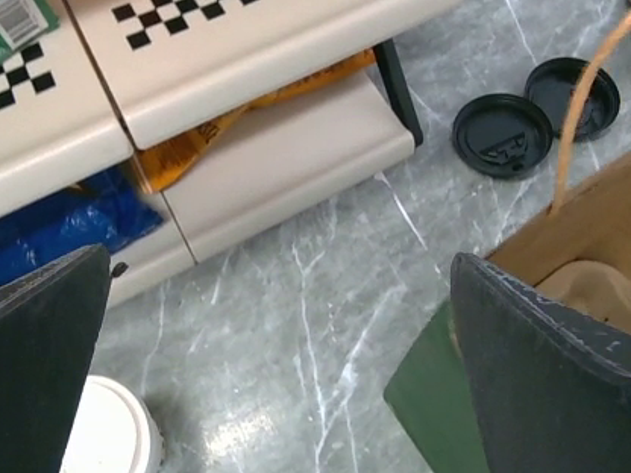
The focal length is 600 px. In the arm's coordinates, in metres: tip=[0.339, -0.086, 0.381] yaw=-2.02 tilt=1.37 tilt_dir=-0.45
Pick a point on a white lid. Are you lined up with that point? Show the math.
White lid: at (113, 457)
Where the gripper would land if lowered straight down: (300, 430)
Gap right in the image ≈ -0.111 m
Gap up in the image ≈ -0.029 m
Image right, in the arm's axes = (cos(yaw), sin(yaw)) = (cos(-2.02), sin(-2.02)) = (-0.434, -0.901)
Image up, in the arm's axes = (-sin(yaw), cos(yaw)) = (0.901, -0.434)
Move = gap right × image right + gap up × image up = -0.111 × (-0.434, -0.901) + (-0.029) × (0.901, -0.434) = (0.022, 0.113) m
Goal = tip + move = (0.339, -0.086) + (0.022, 0.113) = (0.361, 0.027) m
Distance to move = √(0.022² + 0.113²) = 0.115 m
Lined up (within 0.02 m)? 0.115 ≥ 0.02, so no
